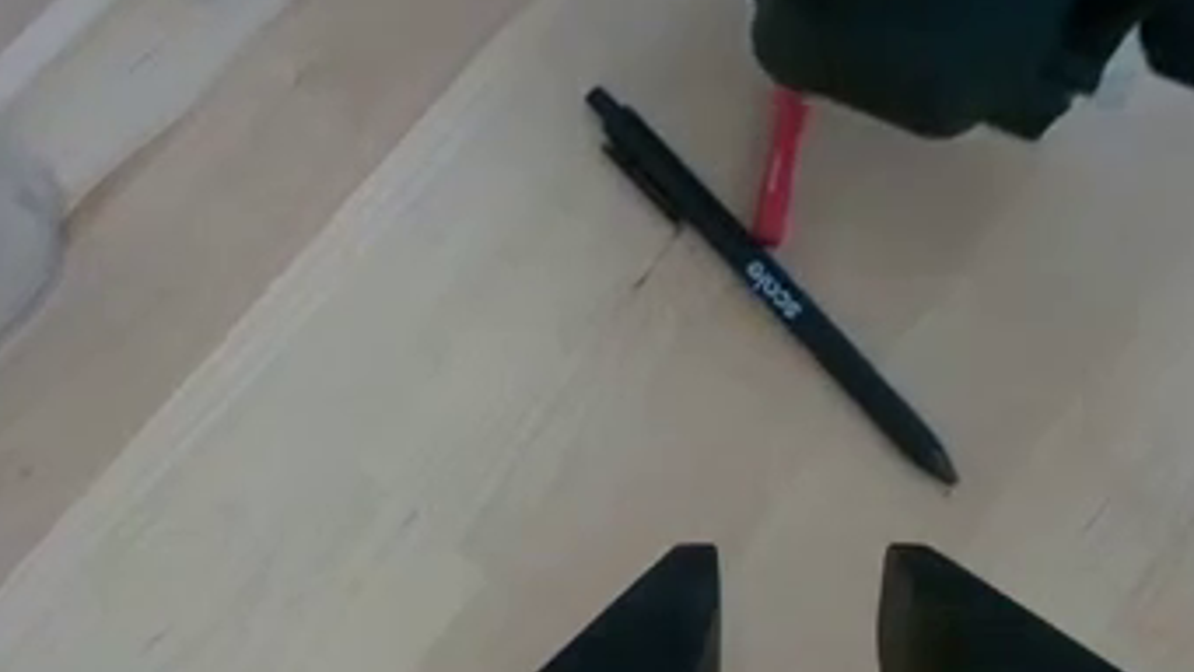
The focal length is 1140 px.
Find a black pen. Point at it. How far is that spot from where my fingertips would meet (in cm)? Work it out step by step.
Where the fingertips would meet: at (805, 609), depth ≈ 11.0 cm
Black pen: at (639, 152), depth ≈ 31.2 cm
Forward = object depth - fingertip depth = 31.2 - 11.0 = 20.2 cm
Right of the fingertips ≈ -2.7 cm
Down from the fingertips ≈ -9.0 cm
Straight-line distance = √(forward² + right² + down²) = √(20.2² + (-2.7)² + (-9.0)²) = 22.3 cm
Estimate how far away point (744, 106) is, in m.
0.323
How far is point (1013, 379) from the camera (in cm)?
32.2
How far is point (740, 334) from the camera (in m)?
0.314
